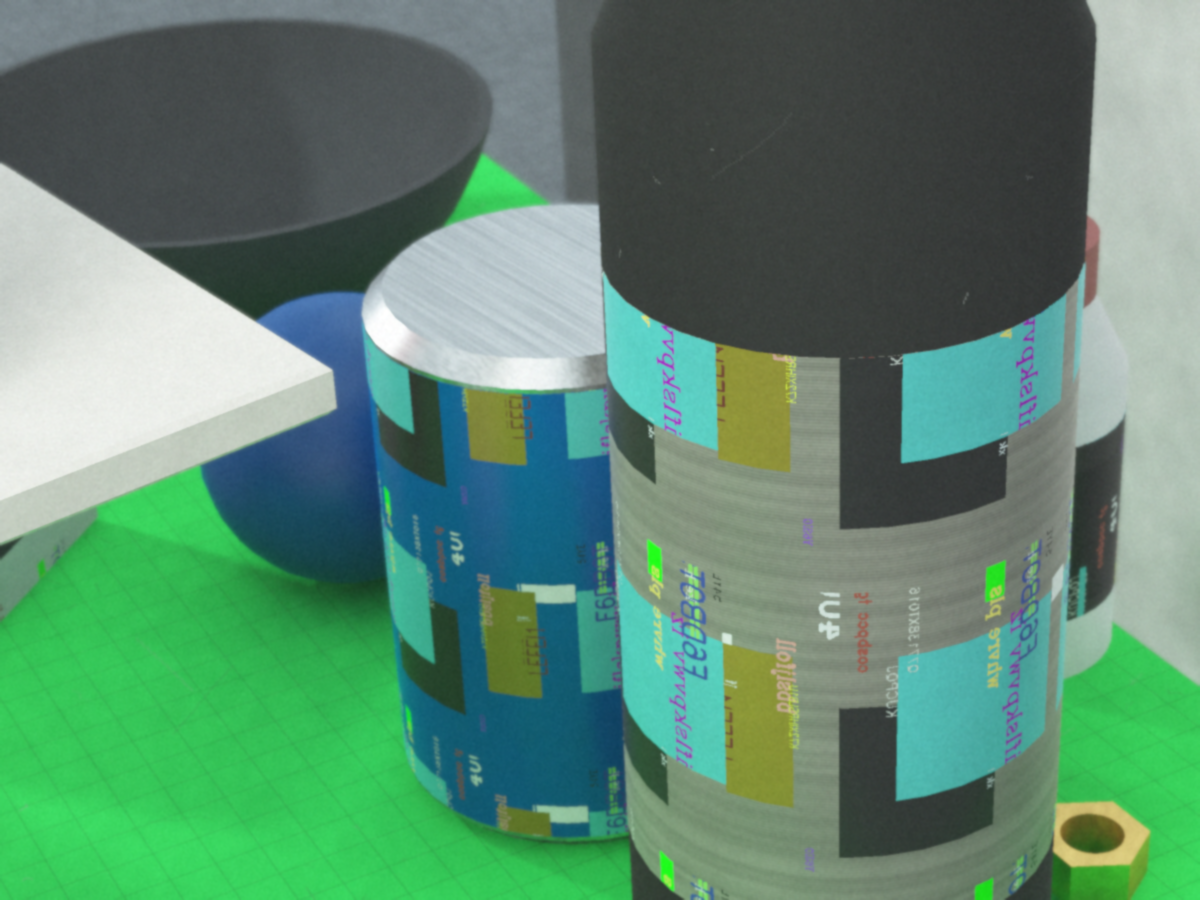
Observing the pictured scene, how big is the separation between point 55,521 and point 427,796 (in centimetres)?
20.9

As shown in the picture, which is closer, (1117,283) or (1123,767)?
(1123,767)

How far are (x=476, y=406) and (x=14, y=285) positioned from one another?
0.107 m

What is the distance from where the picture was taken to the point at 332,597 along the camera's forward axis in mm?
609

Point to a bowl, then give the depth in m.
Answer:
(252, 147), 0.789 m

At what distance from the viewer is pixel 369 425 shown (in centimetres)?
57.3

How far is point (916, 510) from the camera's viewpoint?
39.6cm

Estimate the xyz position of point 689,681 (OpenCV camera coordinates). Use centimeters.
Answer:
(1.4, 3.7, 42.3)

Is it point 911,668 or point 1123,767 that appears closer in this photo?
point 911,668

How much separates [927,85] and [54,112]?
459mm

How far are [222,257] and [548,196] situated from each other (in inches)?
81.20

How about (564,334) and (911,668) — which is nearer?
(911,668)

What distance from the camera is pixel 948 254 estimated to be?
14.80 inches

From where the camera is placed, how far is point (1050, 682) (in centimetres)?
43.4

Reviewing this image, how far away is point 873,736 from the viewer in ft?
1.363

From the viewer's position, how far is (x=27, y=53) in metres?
3.129

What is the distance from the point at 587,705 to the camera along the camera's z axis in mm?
504

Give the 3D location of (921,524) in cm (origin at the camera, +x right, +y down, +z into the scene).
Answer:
(4.9, 1.1, 39.7)
